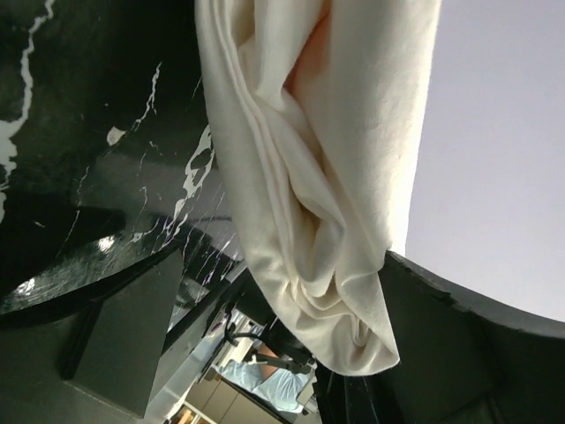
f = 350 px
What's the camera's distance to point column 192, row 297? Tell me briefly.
Roughly 30.9 centimetres.
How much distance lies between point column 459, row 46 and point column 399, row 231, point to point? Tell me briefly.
Looks like 66.8 centimetres.
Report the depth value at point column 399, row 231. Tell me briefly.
Maybe 13.0 centimetres.
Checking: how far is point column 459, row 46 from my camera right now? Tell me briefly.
Depth: 63.9 centimetres.
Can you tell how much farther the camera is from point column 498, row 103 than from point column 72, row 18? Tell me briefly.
Point column 498, row 103 is farther by 58.4 centimetres.
